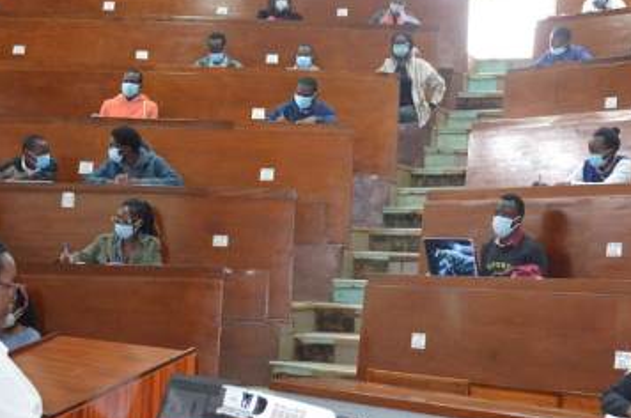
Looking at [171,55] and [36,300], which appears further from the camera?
[171,55]

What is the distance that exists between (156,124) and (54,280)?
5.05ft

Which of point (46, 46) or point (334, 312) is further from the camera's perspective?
point (46, 46)

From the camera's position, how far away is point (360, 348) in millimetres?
4769

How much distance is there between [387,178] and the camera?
21.9 ft

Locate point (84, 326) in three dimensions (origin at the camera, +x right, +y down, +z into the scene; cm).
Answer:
(-91, 46, 492)

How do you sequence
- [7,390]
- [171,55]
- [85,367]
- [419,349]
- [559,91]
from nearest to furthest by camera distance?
[7,390] < [85,367] < [419,349] < [559,91] < [171,55]

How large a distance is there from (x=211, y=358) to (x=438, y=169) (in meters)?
2.82

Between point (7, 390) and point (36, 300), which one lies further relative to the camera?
point (36, 300)

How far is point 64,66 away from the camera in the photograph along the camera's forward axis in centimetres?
776

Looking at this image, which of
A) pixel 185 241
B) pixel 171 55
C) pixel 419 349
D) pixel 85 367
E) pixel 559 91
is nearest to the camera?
pixel 85 367

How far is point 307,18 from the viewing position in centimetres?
915

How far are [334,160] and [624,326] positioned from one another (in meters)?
2.45

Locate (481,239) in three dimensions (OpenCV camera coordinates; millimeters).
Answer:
(716, 135, 5175)

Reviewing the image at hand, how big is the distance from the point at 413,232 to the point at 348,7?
3.33 metres

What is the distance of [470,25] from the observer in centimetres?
1060

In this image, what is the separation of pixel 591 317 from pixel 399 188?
116 inches

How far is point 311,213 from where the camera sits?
5.91 metres

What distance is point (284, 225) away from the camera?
5.45m

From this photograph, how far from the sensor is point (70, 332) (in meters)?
4.92

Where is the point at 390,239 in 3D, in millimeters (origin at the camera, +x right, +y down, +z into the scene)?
(400, 164, 6374)

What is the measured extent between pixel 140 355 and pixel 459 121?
17.3ft

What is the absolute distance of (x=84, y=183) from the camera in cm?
595
